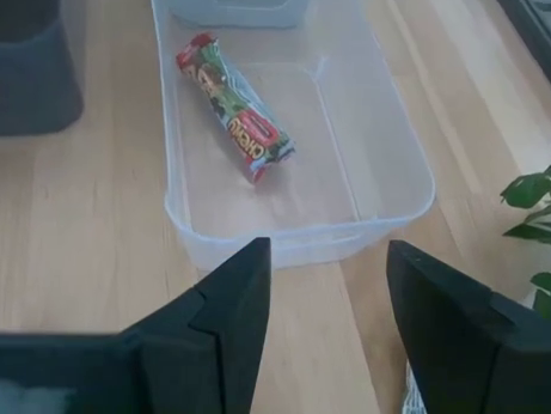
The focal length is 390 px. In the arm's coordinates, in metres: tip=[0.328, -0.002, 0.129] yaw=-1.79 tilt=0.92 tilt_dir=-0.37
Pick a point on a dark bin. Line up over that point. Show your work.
Dark bin: pixel (26, 102)
Spot straight below the gripper: (265, 352)
Offset right in the image ~ -0.154 m
Offset up in the image ~ 0.126 m
Image right, in the arm's axes = (cos(yaw), sin(yaw)) = (cos(-1.79), sin(-1.79)) = (-0.217, -0.976)
Image up, in the arm's axes = (-sin(yaw), cos(yaw)) = (0.976, -0.217)
Move = offset right * image right + offset up * image up = -0.154 * (-0.217, -0.976) + 0.126 * (0.976, -0.217) = (0.156, 0.123) m
Target = tip + move = (0.328, -0.002) + (0.156, 0.123) = (0.484, 0.121) m
Length of the move = sqrt(0.156**2 + 0.123**2) = 0.199 m
Already lined up (within 0.02 m)? 0.199 >= 0.02, so no
